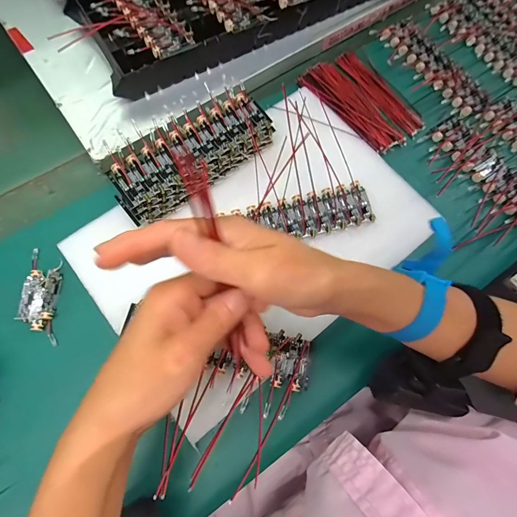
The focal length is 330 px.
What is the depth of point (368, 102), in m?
0.376
